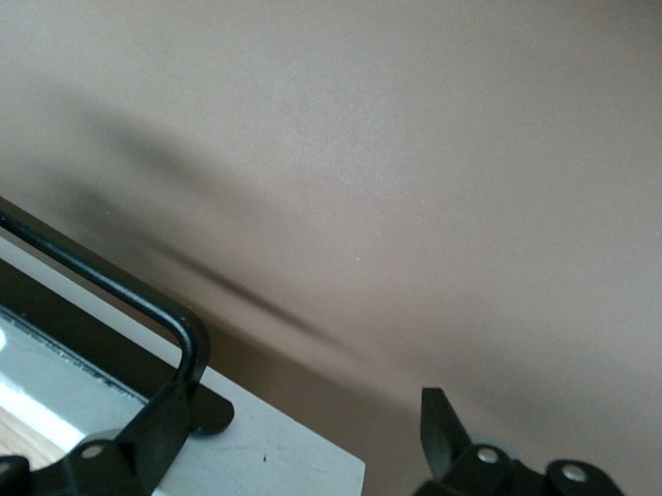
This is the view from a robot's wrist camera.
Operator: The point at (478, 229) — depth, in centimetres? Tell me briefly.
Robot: The range from the camera to the point at (478, 229) is 27.6 centimetres.
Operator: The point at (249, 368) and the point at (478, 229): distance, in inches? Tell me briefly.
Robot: The distance from the point at (249, 368) to the point at (478, 229) is 7.9 inches.
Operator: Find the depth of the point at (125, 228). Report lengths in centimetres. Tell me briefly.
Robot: The z-distance from the camera to the point at (125, 228) is 33.1 centimetres.
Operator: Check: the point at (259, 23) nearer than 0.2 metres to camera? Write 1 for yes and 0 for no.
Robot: 0
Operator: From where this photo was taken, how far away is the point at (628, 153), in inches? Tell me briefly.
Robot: In this image, the depth of the point at (628, 153) is roughly 10.1 inches.
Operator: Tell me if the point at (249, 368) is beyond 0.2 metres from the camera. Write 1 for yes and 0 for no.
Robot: 1
